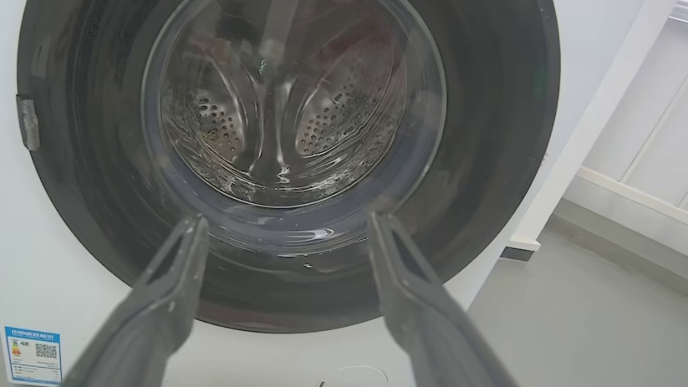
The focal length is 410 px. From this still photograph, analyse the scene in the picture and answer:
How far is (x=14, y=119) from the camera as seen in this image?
35.3cm

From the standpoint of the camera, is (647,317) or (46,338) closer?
(46,338)

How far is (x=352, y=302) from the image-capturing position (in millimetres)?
486

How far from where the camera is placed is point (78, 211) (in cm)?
38.1

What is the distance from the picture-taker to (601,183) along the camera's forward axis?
5.850 ft

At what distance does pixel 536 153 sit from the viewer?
16.79 inches

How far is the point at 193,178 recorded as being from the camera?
460 millimetres

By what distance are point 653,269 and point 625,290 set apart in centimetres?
32.0

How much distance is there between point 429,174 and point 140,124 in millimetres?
308

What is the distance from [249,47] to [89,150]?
0.187 metres

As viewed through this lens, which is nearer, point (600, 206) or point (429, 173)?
point (429, 173)

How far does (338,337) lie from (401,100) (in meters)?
0.333

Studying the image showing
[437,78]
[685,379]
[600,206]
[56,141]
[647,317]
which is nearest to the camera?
[56,141]

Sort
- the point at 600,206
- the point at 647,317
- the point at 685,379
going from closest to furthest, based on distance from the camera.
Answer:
the point at 685,379 → the point at 647,317 → the point at 600,206

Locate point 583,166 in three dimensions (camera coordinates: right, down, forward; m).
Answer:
(0.977, -0.109, 1.790)

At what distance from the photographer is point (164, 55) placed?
380mm

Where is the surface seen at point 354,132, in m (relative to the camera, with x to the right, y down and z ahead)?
(0.011, -0.071, 0.488)

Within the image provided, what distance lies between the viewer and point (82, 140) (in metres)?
0.358

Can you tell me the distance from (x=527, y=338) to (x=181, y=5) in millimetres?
1054

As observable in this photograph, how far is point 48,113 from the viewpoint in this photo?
333mm

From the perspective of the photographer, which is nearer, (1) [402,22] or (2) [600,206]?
(1) [402,22]

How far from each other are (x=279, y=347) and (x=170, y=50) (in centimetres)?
40.6

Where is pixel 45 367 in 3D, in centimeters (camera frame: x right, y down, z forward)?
(-41.1, 24.1, 51.0)
